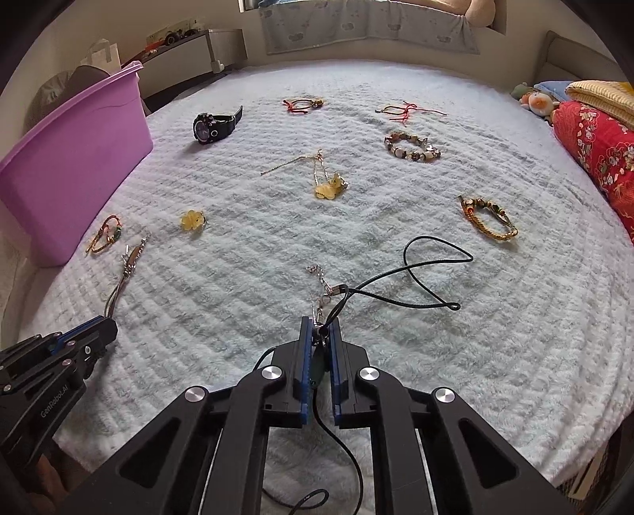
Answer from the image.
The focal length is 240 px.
Operator: How far is the spot at (133, 155) from where the picture was taken? Use inches.
Robot: 12.0 inches
Operator: how far apart the spot at (290, 235) and the spot at (522, 332)
Use inches.
Robot: 7.4 inches
Operator: what depth is the spot at (290, 235) at
Use inches.
Robot: 7.2 inches
Operator: what is distance of the spot at (455, 117) to the camera
Use inches.
Robot: 13.7 inches
